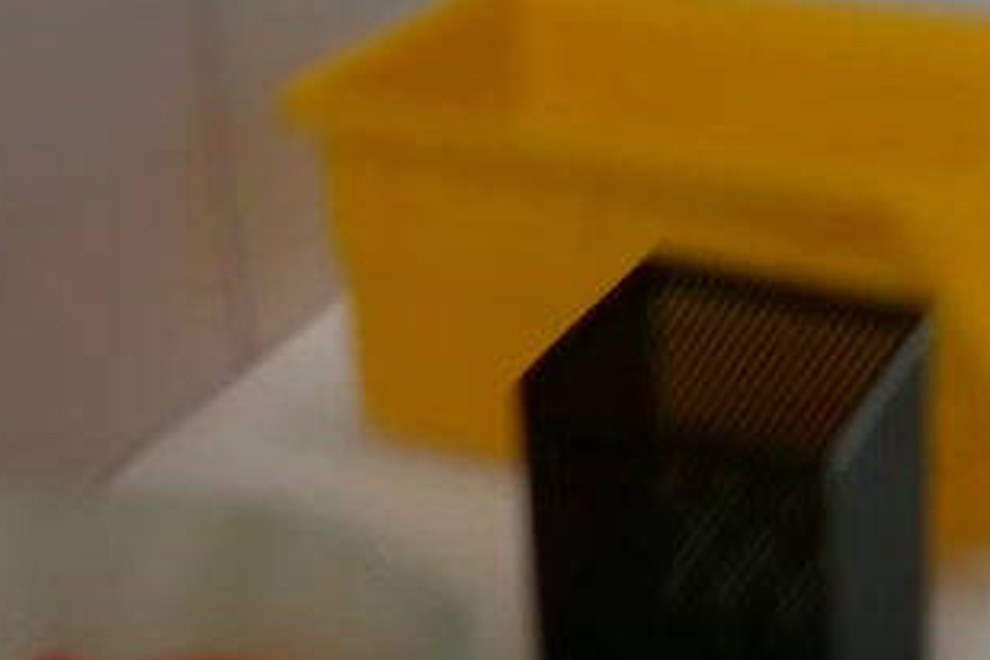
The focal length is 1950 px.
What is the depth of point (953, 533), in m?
0.523
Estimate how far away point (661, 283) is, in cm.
46.6
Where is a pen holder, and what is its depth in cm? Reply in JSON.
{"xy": [728, 562], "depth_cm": 40.2}
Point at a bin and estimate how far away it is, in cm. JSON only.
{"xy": [712, 209], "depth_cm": 50.7}
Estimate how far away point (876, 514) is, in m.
0.412
